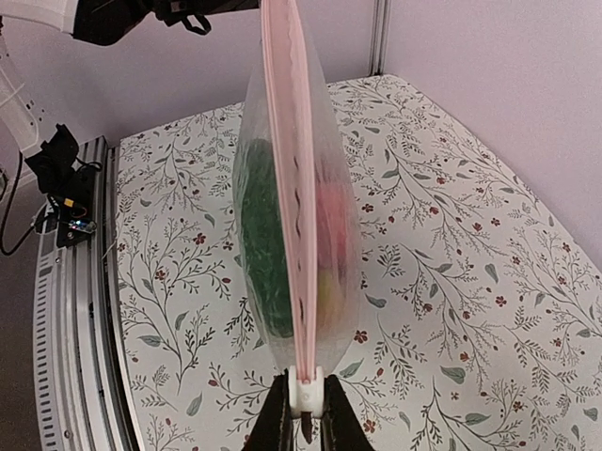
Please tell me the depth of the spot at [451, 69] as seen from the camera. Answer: Maybe 58.5 centimetres.
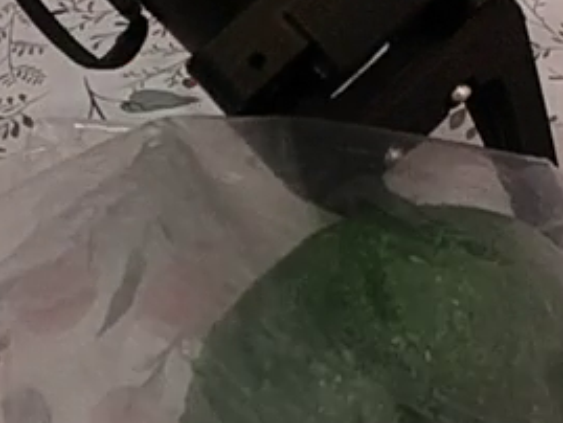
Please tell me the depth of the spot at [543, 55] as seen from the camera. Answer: Maybe 27.8 centimetres.
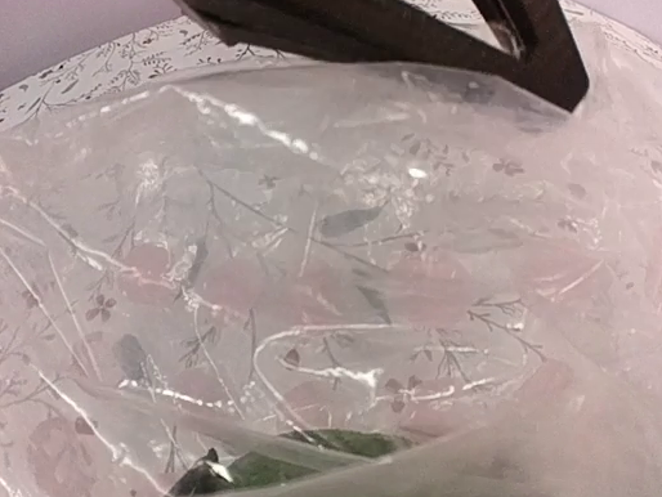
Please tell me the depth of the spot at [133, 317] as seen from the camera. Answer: Maybe 17.0 centimetres.
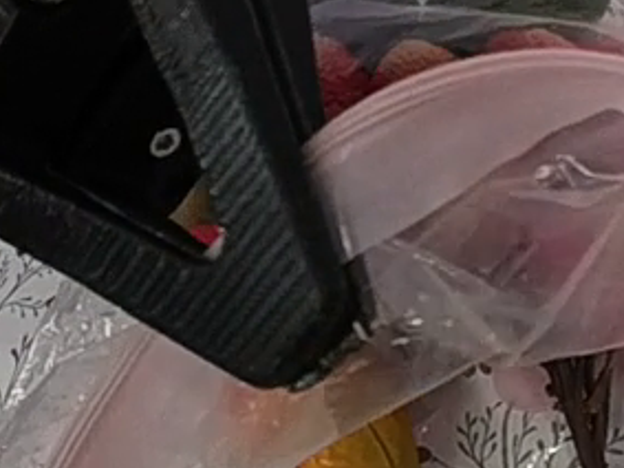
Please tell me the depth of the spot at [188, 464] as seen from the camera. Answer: Maybe 10.4 centimetres.
